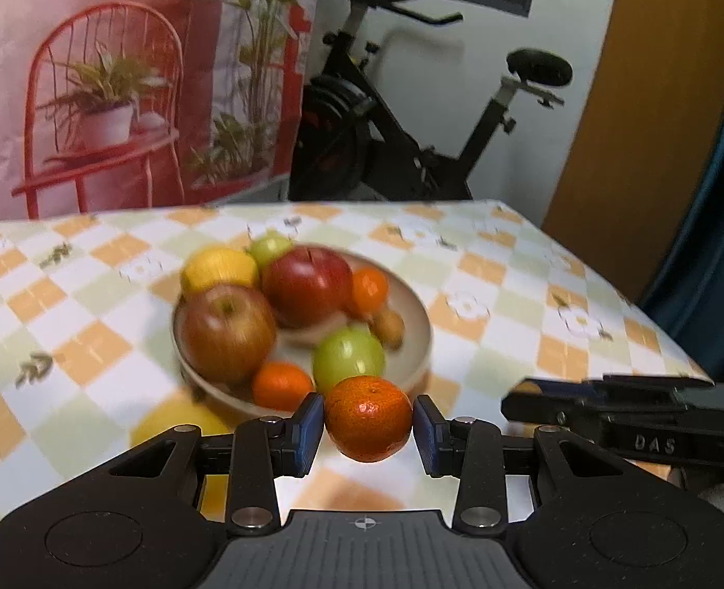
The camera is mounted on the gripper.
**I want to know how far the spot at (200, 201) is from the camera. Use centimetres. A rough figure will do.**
105 cm

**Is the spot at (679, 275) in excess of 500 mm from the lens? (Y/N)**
Y

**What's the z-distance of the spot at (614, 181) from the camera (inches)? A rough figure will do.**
28 in

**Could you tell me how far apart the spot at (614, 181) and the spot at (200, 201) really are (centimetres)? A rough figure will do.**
109 cm

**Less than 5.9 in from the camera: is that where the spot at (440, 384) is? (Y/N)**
N

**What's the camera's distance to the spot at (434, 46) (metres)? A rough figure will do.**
1.26 m

